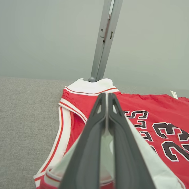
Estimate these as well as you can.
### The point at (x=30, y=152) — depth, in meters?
0.201 m

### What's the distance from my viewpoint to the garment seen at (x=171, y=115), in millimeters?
320 mm

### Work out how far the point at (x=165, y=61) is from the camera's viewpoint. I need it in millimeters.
750 mm

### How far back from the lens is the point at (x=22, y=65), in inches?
24.9 in

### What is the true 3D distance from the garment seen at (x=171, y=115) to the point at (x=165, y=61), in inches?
22.0 in

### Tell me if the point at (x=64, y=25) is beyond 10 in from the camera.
yes

